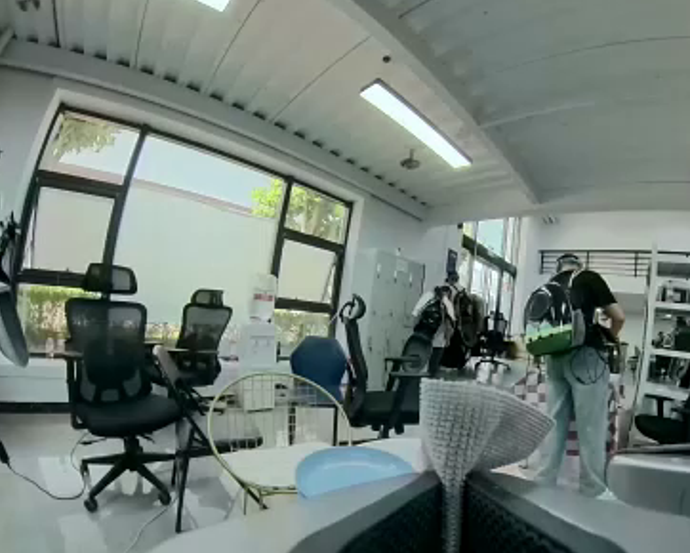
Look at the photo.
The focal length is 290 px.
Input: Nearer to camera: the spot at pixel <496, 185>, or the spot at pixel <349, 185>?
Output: spot at pixel <496, 185>
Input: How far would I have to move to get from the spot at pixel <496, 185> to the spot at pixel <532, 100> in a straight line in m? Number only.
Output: 1.56
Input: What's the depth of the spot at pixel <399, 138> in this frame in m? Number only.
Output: 2.95
